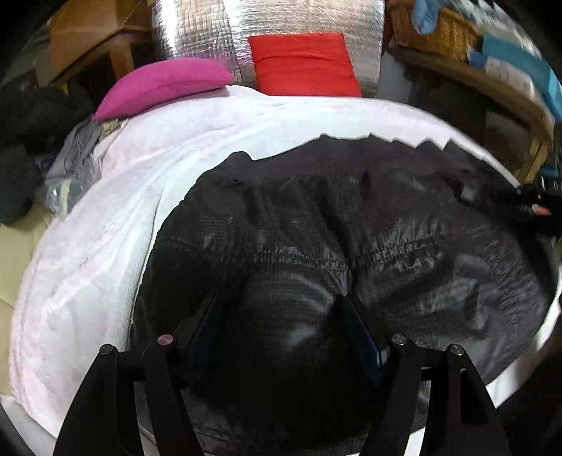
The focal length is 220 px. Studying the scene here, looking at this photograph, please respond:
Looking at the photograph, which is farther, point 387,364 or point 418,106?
point 418,106

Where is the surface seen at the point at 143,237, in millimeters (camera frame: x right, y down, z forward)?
(-177, -5, 239)

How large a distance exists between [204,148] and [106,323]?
36.0 cm

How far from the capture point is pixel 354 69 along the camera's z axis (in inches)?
26.98

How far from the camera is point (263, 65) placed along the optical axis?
23.46 inches

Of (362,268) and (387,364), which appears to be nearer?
(387,364)

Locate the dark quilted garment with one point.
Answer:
(351,228)

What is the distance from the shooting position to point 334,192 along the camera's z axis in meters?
0.177

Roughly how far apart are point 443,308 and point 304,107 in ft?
1.949

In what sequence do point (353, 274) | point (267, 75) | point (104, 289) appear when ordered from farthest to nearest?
point (267, 75) > point (104, 289) > point (353, 274)

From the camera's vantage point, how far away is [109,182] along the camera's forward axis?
0.399 metres

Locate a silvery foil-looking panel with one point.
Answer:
[203,31]

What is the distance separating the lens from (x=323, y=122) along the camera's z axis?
44.0cm

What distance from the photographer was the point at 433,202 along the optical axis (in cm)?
17.2

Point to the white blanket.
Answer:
(105, 228)

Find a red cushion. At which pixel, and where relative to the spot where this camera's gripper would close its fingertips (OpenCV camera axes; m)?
[305,64], offset (0.091, -0.680, 0.459)

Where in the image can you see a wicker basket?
(438, 31)

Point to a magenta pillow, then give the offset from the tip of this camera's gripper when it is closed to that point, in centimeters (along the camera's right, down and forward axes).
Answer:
(164, 84), offset (-28.1, -41.6, 23.3)

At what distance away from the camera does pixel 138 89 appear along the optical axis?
1.156 feet

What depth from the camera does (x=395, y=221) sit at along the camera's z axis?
152mm

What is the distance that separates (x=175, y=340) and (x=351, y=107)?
0.679 meters

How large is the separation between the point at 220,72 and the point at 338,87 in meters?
0.422

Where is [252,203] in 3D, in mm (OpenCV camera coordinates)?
(-22, -30, 168)
